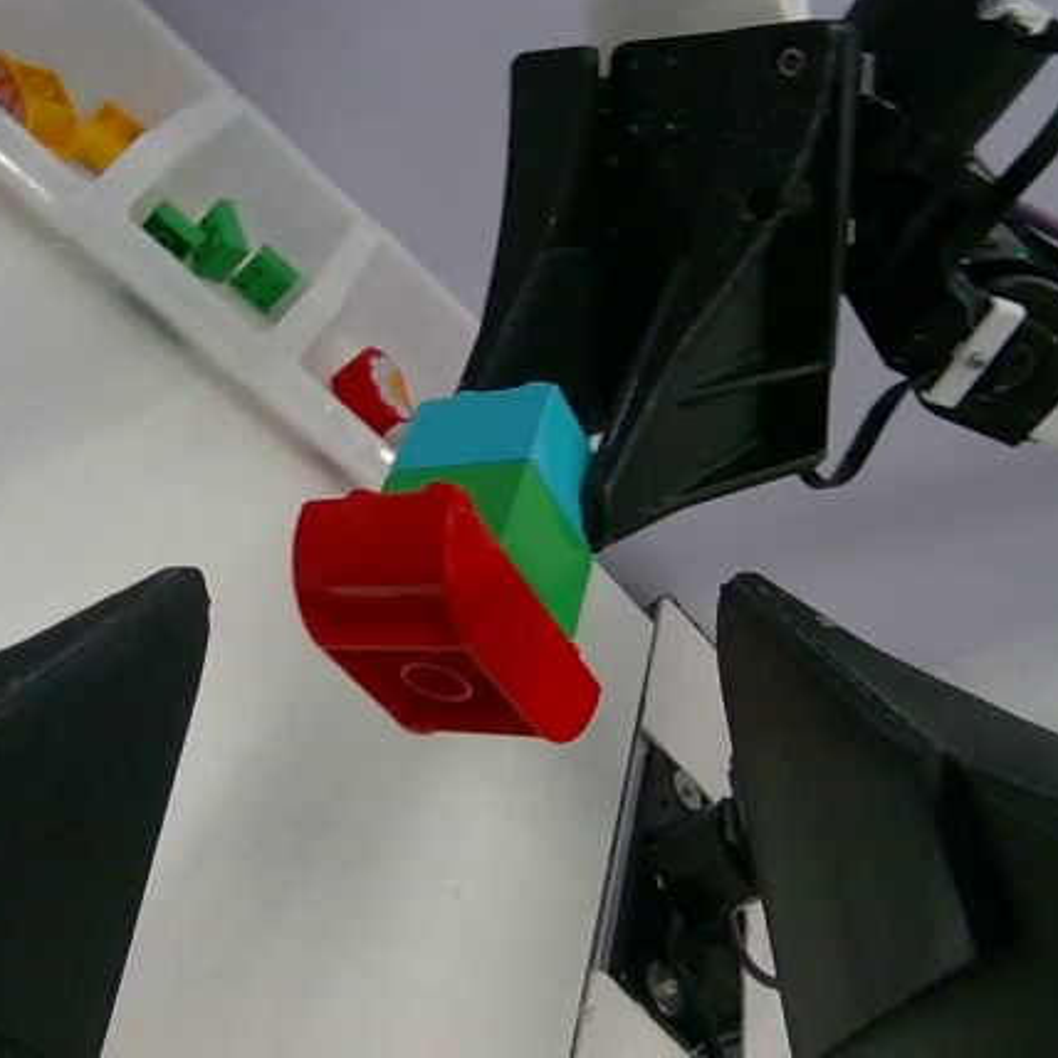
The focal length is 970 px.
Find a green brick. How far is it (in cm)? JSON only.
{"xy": [525, 527], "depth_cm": 16.5}
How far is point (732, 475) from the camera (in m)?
0.217
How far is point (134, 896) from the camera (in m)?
0.121
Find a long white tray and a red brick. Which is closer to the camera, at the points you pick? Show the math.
Long white tray: at (28, 181), depth ≈ 49.9 cm
Red brick: at (431, 616), depth ≈ 14.5 cm
Depths: 14.5 < 49.9
Answer: red brick
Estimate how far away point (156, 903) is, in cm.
36.4
